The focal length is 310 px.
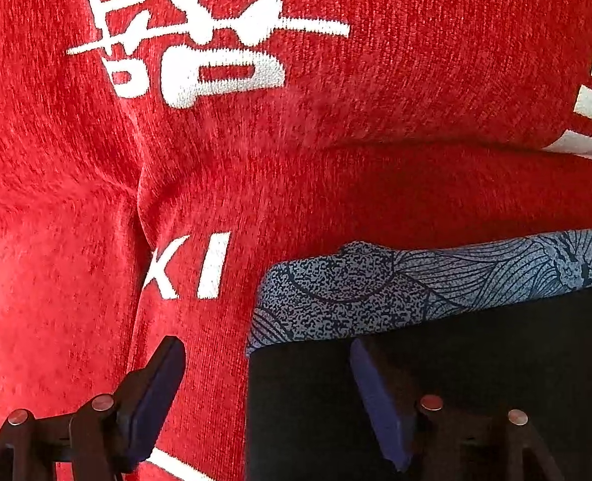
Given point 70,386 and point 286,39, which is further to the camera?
point 70,386

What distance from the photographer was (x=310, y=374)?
0.366ft

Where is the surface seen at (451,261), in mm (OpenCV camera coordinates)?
(68, 8, 123)

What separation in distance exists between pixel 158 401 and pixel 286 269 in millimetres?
82

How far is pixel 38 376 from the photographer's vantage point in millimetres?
170

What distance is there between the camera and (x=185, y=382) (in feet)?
0.57

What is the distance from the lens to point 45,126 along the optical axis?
0.548ft

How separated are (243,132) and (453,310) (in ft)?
0.52

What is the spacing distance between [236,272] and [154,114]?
11.4cm

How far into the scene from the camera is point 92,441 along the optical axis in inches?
1.96

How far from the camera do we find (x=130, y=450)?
5.5cm

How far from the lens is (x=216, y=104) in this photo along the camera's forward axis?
0.16 meters

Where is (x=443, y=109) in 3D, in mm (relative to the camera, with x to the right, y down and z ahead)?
(91, -80, 162)

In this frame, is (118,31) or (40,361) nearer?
(118,31)

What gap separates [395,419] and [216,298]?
0.495 feet

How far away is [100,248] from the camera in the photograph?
0.23 meters

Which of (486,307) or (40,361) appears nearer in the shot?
(486,307)

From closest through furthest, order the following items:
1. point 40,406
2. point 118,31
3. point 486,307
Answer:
point 486,307 → point 118,31 → point 40,406

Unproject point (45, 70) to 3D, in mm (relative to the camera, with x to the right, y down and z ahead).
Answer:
(-173, -127, 143)

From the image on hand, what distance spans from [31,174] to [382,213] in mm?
292

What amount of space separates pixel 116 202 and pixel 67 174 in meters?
0.06

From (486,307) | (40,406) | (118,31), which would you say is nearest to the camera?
(486,307)

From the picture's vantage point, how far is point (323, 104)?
16.6cm
